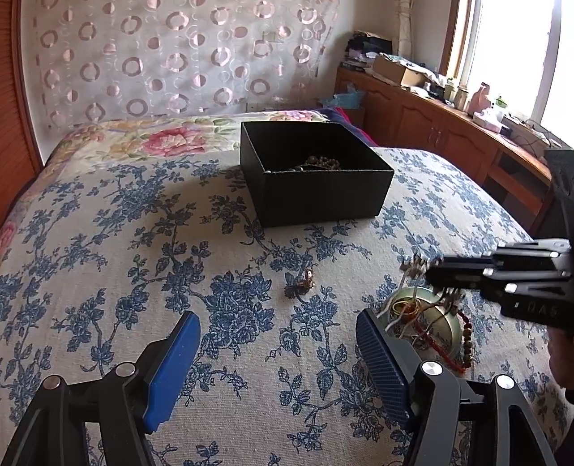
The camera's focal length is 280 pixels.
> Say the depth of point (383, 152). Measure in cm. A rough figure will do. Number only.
42
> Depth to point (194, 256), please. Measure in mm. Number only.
213
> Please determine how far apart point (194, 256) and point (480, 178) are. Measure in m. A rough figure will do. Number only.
1.43
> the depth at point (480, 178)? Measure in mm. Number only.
1129
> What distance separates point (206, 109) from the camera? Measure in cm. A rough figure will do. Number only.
189
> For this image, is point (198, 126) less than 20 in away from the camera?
no
